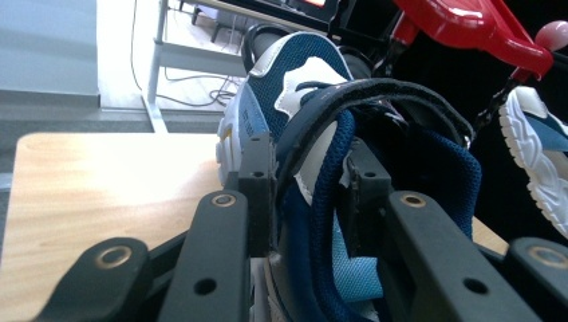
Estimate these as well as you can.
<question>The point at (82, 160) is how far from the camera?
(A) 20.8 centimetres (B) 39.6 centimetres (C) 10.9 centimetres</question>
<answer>(B) 39.6 centimetres</answer>
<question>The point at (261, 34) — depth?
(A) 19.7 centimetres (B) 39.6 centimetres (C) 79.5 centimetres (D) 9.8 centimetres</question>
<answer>(B) 39.6 centimetres</answer>
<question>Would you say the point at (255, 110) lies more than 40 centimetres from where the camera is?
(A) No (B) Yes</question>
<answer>(A) No</answer>
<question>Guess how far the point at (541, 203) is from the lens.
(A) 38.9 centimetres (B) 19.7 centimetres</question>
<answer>(A) 38.9 centimetres</answer>
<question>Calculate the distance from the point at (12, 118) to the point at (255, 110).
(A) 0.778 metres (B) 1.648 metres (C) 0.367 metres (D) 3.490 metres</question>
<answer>(B) 1.648 metres</answer>
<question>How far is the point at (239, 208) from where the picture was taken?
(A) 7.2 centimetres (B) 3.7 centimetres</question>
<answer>(A) 7.2 centimetres</answer>
